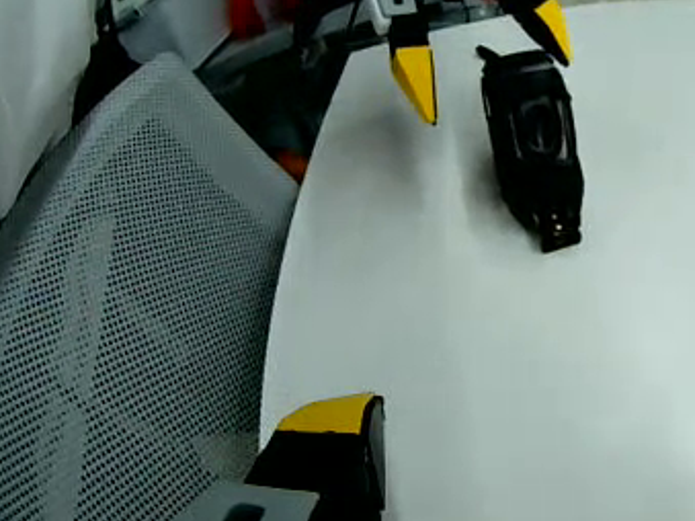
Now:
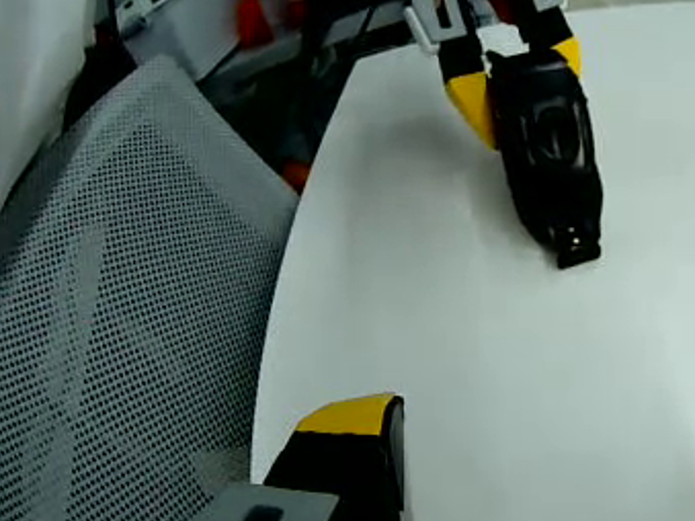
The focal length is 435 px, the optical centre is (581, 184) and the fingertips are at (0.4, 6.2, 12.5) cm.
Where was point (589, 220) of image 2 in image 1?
[570, 208]
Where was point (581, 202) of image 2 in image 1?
[563, 191]
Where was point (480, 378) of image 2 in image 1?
[470, 362]
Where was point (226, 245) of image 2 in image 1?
[229, 233]
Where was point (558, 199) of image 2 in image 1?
[542, 189]
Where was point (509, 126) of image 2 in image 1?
[498, 122]
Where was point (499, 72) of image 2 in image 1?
[491, 71]
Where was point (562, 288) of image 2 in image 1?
[547, 275]
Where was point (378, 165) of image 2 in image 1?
[373, 158]
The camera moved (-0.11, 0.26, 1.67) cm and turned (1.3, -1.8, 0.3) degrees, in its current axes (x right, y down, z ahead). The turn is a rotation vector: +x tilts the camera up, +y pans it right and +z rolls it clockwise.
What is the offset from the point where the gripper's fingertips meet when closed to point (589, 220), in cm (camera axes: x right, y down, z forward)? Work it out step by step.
Match in image 1: (570, 208)
Lens distortion: small
Without the rotation = (570, 208) rotated by (-1.3, 1.8, -0.3) degrees = (584, 218)
Disparity in x = 584 - 589 = -5 px, too small to triangulate
Depth: about 21.9 cm
Right of the camera = (x - centre x) * depth / focal length = (589 - 581) * 21.9 / 435 = 0.4 cm
Down from the camera = (y - centre y) * depth / focal length = (220 - 184) * 21.9 / 435 = 1.8 cm
Offset = (right, down, depth) - fingertips = (0.4, 1.8, 21.9) - (0.4, 6.2, 12.5) = (0.0, -4.4, 9.4) cm
Would closing now pinch that exact spot? no
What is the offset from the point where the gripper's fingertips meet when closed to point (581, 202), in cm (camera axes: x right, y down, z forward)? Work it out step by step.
Match in image 1: (563, 191)
Lens distortion: small
Without the rotation = (563, 191) rotated by (-1.3, 1.8, -0.3) degrees = (577, 201)
Disparity in x = 577 - 581 = -4 px, too small to triangulate
Depth: about 21.6 cm
Right of the camera = (x - centre x) * depth / focal length = (581 - 581) * 21.6 / 435 = 0.0 cm
Down from the camera = (y - centre y) * depth / focal length = (202 - 184) * 21.6 / 435 = 0.9 cm
Offset = (right, down, depth) - fingertips = (0.0, 0.9, 21.6) - (0.4, 6.2, 12.5) = (-0.4, -5.3, 9.1) cm
Would closing now pinch that exact spot? no
